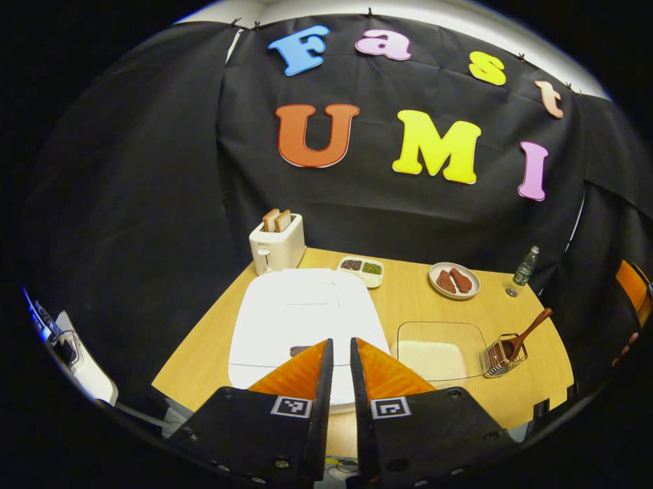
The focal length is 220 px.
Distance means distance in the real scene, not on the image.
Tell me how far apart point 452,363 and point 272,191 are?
2.823 ft

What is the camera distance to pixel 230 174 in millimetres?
796

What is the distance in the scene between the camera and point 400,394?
0.226 feet

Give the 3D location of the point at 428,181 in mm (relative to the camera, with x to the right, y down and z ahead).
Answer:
(374, -269, 711)

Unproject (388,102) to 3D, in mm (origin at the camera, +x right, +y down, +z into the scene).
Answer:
(205, -585, 602)

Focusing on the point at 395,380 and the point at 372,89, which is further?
the point at 372,89

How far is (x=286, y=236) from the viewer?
0.611 m

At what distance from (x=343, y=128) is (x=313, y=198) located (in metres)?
0.322

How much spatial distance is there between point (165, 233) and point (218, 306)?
1.281ft

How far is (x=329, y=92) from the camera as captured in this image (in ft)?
2.010

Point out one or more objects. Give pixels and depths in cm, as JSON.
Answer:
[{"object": "table", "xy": [407, 302], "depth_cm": 55.9}, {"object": "bottle", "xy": [526, 267], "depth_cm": 47.0}]

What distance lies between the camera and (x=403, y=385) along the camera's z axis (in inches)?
3.00

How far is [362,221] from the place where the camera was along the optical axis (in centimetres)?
81.9

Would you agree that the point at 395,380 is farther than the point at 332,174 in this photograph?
No

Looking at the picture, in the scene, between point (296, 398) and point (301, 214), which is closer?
point (296, 398)

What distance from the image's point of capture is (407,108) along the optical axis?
0.597 m

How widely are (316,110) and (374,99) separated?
21.6cm

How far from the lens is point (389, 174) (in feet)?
2.398
